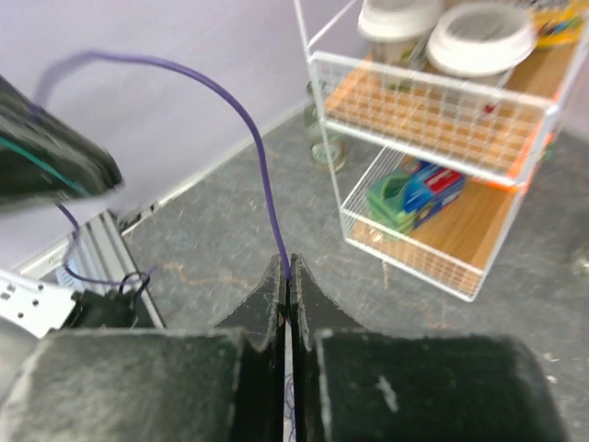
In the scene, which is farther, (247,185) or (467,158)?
(247,185)

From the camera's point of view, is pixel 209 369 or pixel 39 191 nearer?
pixel 209 369

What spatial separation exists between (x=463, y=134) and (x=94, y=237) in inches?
25.78

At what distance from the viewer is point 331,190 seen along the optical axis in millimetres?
625

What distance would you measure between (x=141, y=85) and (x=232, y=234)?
0.296 m

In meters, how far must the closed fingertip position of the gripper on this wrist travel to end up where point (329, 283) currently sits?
0.392

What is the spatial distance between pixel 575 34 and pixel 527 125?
0.416 ft

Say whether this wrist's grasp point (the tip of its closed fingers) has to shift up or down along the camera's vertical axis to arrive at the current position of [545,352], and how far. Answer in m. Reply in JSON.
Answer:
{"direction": "down", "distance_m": 0.136}

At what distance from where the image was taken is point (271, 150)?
713 mm

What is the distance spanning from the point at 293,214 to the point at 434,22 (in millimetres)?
371

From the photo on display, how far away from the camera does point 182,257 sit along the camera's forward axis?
0.613 meters

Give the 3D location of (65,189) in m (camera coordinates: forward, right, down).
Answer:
(0.126, -0.080, -0.011)

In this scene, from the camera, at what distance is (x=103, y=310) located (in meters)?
0.421

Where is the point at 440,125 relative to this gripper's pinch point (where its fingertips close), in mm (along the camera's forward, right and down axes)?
(163, 131, -102)

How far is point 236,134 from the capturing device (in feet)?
2.570

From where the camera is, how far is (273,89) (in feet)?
2.527

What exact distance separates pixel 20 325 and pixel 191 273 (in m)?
0.244

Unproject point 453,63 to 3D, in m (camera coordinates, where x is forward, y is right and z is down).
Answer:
(0.264, 0.119, -0.116)

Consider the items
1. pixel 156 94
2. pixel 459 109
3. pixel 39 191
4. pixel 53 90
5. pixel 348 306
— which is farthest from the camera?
pixel 156 94

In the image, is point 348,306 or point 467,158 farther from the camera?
point 348,306

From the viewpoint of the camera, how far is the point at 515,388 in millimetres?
31

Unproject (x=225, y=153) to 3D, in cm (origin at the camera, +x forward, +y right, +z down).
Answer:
(74.0, -14.0, -14.0)

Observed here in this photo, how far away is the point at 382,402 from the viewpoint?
30 mm

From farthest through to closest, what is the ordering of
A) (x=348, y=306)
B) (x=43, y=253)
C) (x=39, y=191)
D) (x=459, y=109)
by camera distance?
(x=43, y=253)
(x=348, y=306)
(x=459, y=109)
(x=39, y=191)

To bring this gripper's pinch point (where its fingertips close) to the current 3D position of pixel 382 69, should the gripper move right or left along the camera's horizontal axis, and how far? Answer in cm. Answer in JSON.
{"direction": "right", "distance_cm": 7.3}

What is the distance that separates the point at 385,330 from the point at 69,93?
0.585m

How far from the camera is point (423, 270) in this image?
0.499 m
